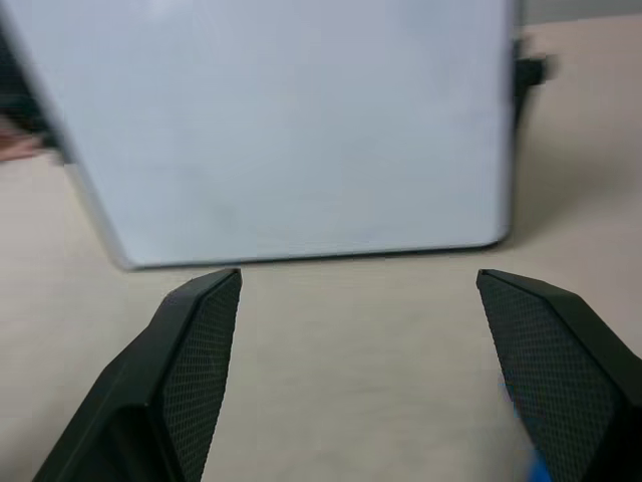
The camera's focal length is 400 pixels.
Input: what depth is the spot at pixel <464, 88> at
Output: 21 centimetres
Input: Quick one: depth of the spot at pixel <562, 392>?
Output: 7 centimetres
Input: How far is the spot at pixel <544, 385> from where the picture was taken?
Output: 7 centimetres
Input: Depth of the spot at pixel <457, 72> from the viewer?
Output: 21 centimetres
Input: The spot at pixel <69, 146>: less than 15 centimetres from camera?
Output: Nope
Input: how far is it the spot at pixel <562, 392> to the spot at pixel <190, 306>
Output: 7 centimetres
